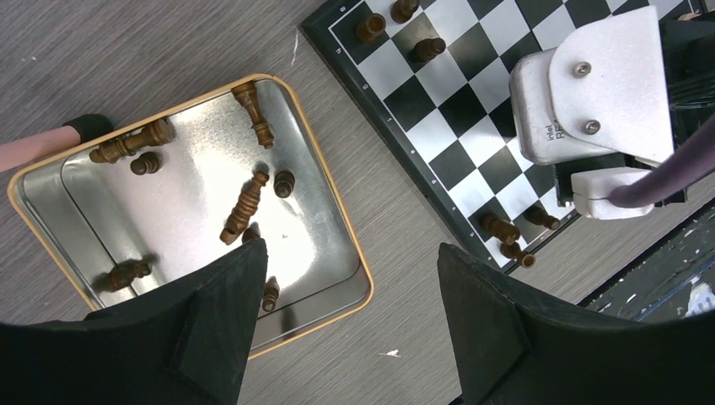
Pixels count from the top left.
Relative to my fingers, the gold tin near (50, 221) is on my left.
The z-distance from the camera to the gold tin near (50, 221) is 24 cm.
